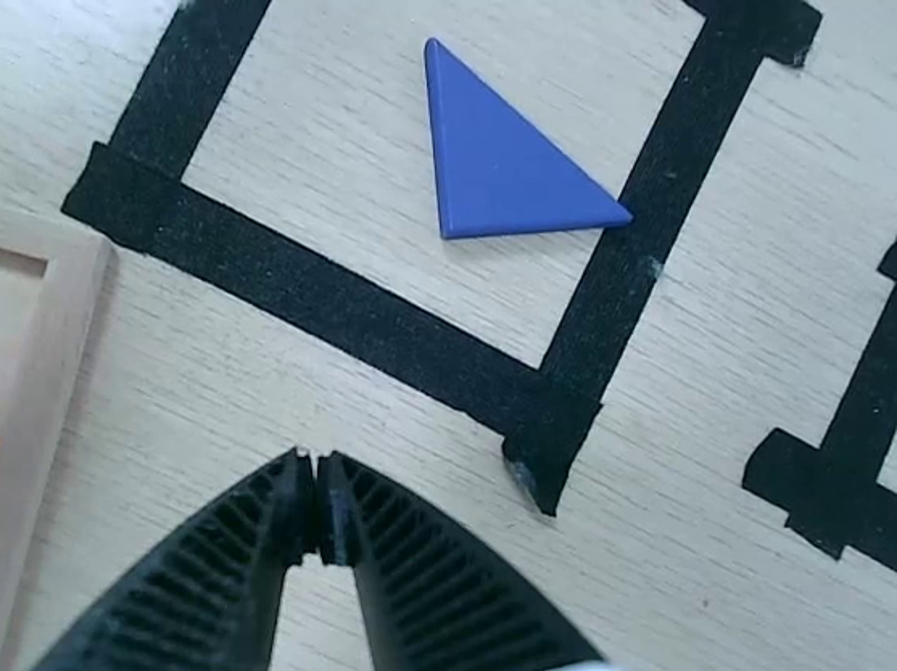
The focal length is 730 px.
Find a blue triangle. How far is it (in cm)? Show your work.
Position in the image: (504, 160)
Endpoints: (440, 229), (532, 126)
Apparent size = sqrt((532 - 440)^2 + (229 - 126)^2) = 138 px
True size ≈ 3.3 cm
Depth = focal length * true size / apparent size = 730 * 3.3 / 138 = 17.5 cm
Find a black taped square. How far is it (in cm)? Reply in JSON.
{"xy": [335, 306], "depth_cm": 18.0}
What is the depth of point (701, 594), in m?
0.19
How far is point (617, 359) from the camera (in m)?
0.19
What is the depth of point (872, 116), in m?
0.20
